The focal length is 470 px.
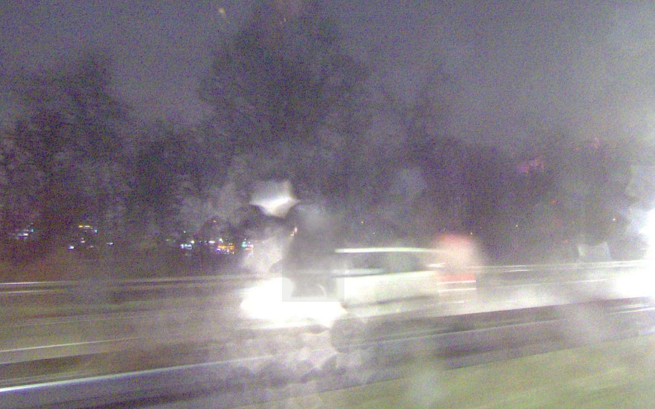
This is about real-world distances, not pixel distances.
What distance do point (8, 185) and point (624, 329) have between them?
44.4m

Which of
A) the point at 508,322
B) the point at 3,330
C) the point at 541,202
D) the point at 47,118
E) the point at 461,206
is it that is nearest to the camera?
the point at 508,322

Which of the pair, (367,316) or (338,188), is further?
(338,188)

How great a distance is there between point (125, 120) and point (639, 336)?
28315 millimetres

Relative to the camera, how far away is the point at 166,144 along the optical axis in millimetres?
29271

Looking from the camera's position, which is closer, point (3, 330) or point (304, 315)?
point (304, 315)

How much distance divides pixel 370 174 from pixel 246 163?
26.6 ft

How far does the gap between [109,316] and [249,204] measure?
22.3 metres

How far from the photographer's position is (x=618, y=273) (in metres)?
23.0

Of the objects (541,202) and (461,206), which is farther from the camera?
(461,206)

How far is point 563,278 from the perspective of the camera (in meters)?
20.6

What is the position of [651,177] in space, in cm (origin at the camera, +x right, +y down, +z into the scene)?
(2695, -215, 3761)

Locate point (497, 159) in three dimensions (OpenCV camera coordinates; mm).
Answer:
(17961, -4611, 49004)

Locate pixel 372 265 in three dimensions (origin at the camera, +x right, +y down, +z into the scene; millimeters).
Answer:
(825, 1058, 8410)

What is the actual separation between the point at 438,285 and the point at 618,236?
3000 cm

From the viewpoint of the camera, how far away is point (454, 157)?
28.6m

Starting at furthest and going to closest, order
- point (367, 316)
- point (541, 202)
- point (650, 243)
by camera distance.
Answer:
point (650, 243), point (541, 202), point (367, 316)

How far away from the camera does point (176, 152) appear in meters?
29.0

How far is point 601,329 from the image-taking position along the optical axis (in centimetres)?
478

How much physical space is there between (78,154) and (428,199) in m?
18.8

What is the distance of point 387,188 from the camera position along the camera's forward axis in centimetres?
2588

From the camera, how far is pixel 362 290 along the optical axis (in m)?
8.02

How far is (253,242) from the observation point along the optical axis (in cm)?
2798
